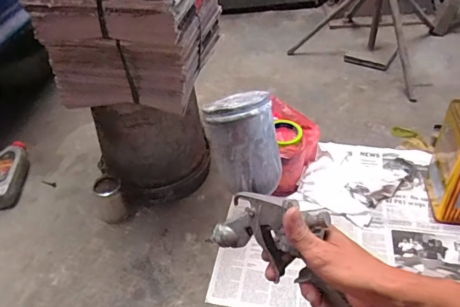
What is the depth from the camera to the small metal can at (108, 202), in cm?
107.0
